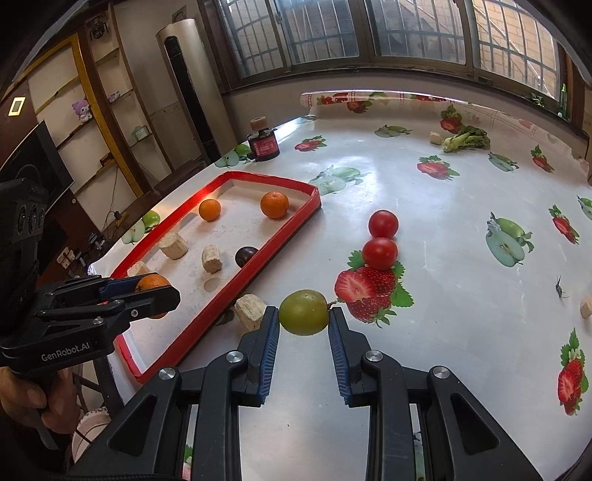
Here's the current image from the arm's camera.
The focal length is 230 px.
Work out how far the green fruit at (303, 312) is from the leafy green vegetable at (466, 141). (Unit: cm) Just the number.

48

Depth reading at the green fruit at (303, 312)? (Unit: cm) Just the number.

11

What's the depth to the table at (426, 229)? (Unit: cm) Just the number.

23

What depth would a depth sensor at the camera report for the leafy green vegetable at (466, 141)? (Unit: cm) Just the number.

33

